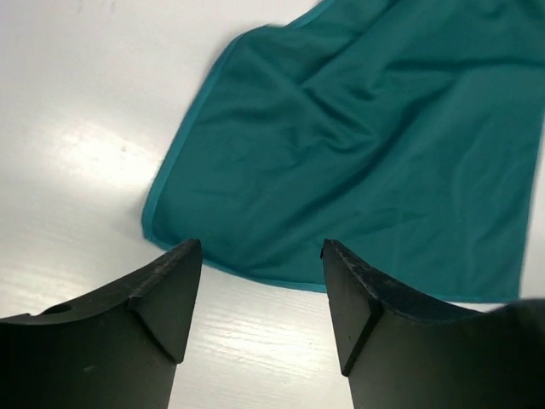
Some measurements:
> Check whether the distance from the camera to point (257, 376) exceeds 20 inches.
nope
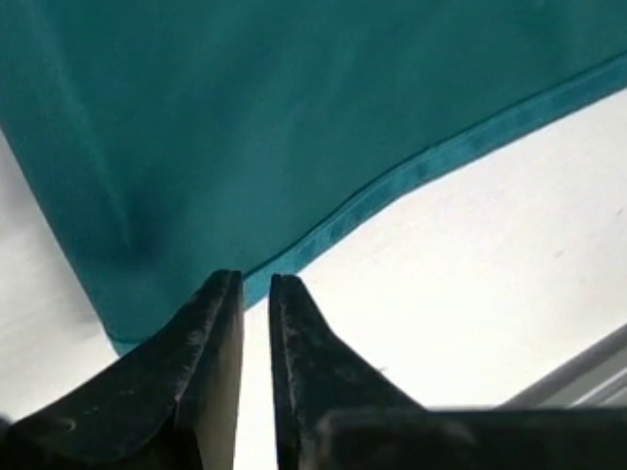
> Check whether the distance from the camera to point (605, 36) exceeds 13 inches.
nope
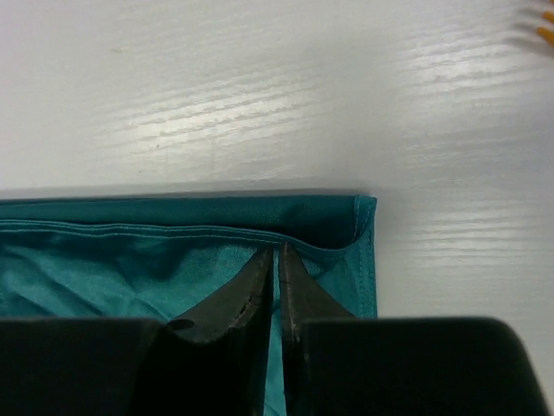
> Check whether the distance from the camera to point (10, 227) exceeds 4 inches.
yep
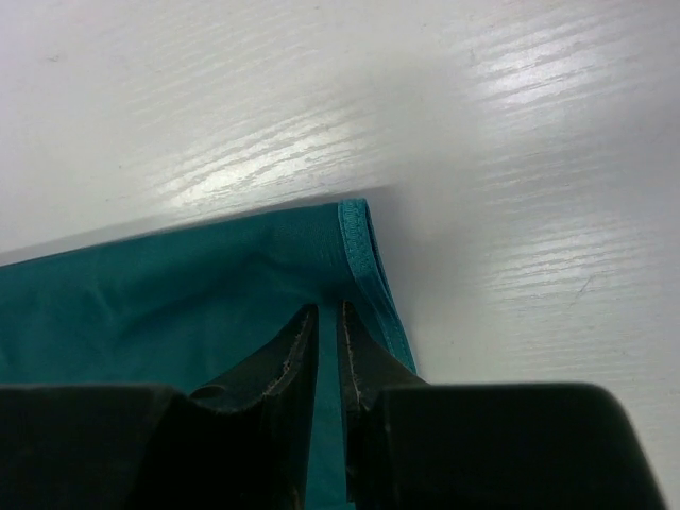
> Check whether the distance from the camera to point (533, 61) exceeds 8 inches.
nope
